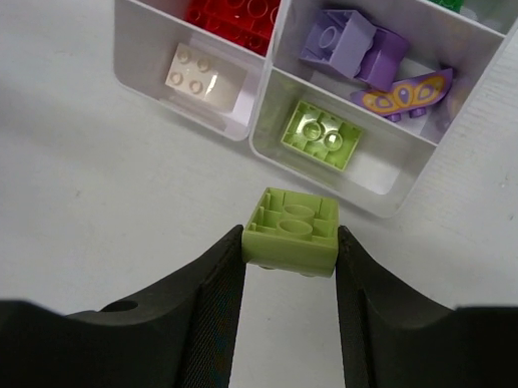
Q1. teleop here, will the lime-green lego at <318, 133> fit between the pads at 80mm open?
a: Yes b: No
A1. a: Yes

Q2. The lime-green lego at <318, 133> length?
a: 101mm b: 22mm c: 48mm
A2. c: 48mm

